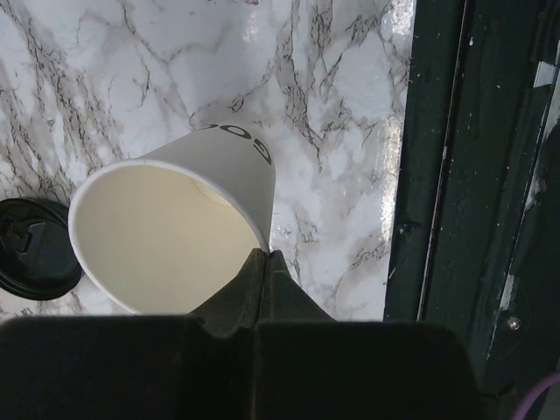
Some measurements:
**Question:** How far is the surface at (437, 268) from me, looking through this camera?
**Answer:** 29 centimeters or so.

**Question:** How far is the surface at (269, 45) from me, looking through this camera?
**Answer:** 24 centimeters or so.

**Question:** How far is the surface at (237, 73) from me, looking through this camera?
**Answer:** 25 centimeters or so.

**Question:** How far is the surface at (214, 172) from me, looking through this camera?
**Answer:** 13 centimeters or so.

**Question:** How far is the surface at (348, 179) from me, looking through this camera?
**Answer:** 27 centimeters or so.

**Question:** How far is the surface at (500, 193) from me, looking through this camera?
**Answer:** 26 centimeters or so.

